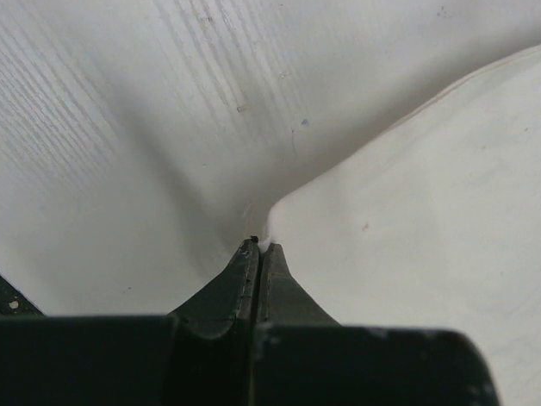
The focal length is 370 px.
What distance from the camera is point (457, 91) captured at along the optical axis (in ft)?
0.633

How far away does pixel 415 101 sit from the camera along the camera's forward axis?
18.8 cm

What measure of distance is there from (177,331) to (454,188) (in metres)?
0.213

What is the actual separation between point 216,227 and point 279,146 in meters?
0.049

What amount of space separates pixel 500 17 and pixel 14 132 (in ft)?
0.746

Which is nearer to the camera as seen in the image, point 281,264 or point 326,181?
point 281,264

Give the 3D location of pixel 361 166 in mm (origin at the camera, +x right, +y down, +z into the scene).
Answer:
(47, -19, 192)

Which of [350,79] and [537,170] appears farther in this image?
[537,170]

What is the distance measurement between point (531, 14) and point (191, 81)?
0.177 m

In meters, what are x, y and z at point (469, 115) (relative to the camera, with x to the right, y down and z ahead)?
(0.108, -0.048, 0.200)

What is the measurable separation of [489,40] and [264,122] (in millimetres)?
126

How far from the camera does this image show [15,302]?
0.165 metres

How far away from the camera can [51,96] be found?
14.1cm

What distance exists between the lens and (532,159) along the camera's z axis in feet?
0.743

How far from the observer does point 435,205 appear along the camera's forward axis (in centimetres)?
21.6

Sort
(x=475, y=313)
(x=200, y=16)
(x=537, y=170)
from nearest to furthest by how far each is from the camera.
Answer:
(x=200, y=16), (x=537, y=170), (x=475, y=313)

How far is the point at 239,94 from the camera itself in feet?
0.528

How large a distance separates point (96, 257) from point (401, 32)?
0.174 metres

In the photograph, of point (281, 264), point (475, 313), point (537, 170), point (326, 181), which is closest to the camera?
point (281, 264)

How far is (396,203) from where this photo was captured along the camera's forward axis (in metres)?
0.208

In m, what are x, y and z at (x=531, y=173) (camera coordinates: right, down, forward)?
(0.164, -0.019, 0.230)

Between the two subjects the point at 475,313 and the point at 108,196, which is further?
the point at 475,313

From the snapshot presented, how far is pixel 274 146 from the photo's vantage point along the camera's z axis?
174mm
